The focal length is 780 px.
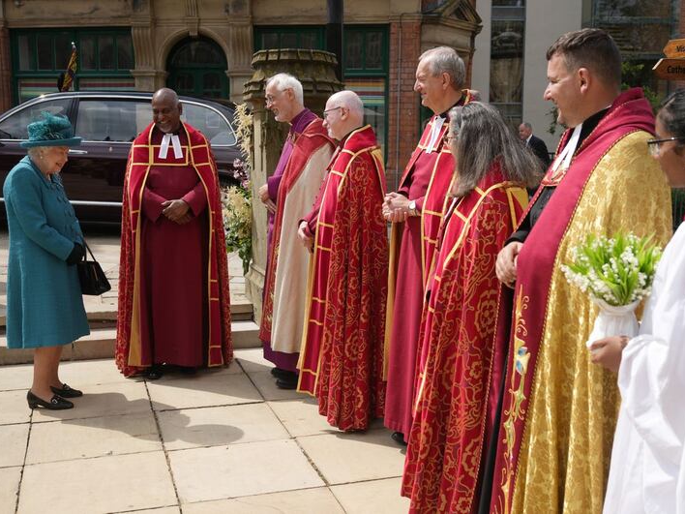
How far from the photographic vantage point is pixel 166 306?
5747mm

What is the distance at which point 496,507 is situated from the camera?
2.79 metres

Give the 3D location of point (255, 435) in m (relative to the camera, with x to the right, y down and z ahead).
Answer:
(-0.52, 1.07, 4.69)

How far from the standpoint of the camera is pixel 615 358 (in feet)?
6.96

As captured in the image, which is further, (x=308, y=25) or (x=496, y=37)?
(x=496, y=37)

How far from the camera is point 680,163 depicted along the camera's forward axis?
206cm

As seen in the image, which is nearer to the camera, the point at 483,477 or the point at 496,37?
the point at 483,477

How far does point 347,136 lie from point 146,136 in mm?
1717

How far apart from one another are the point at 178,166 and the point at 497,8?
613 inches

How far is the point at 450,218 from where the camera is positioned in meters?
3.45

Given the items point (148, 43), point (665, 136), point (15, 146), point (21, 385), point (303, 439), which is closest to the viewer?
point (665, 136)

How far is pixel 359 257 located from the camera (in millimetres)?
4671

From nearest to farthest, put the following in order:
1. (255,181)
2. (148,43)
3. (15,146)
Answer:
(255,181)
(15,146)
(148,43)

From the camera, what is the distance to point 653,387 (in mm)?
2010

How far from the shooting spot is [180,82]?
16.5m

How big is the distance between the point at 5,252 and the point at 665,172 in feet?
29.3

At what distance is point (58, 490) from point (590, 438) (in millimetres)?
2744

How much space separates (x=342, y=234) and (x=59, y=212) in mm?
1825

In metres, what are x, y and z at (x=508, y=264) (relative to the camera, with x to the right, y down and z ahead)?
(0.60, 0.03, 2.83)

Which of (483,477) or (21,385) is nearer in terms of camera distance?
(483,477)

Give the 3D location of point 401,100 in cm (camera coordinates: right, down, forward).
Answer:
(118, -317, 1578)

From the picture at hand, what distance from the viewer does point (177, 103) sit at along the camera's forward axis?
5747 millimetres

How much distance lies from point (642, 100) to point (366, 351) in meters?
2.41
